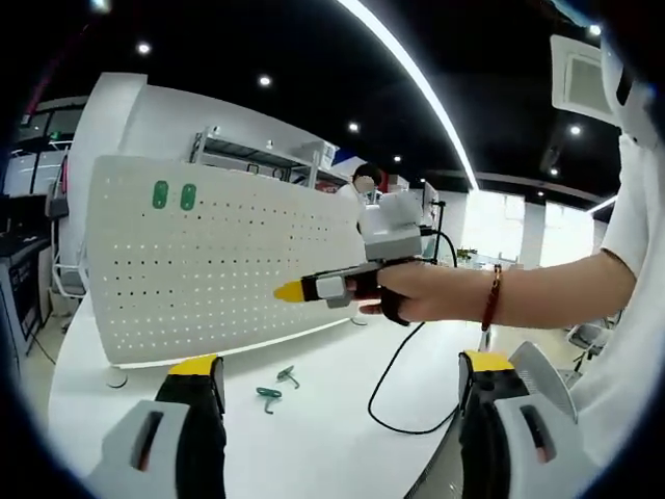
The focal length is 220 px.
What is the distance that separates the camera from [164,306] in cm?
28.9

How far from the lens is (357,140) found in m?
4.106

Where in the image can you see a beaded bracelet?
(491, 299)

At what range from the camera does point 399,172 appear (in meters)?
5.267

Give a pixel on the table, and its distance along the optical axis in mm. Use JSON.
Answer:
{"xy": [333, 437], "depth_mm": 240}

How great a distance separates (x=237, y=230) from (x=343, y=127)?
3969 millimetres

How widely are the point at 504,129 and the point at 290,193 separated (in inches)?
151.71

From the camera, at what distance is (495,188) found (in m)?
4.523

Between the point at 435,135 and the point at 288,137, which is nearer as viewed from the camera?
the point at 288,137

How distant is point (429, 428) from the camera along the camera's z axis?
0.839 ft

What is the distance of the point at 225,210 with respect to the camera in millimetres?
352

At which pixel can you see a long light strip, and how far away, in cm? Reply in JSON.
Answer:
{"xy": [423, 85], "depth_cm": 155.9}

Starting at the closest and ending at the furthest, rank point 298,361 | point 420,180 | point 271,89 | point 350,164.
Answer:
point 298,361
point 271,89
point 350,164
point 420,180

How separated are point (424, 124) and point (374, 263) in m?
3.854

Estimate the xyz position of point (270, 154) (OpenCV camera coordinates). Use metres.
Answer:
(-0.807, -1.191, 2.340)

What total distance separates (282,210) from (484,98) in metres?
3.182

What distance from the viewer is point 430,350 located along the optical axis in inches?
20.98

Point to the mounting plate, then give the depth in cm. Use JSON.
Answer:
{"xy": [218, 265], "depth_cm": 36.2}

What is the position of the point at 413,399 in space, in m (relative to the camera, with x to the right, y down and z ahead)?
(0.143, 0.277, 0.336)

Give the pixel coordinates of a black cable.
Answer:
[383,376]

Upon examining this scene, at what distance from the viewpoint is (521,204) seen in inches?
162.38

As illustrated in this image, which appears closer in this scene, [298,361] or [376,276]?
[376,276]
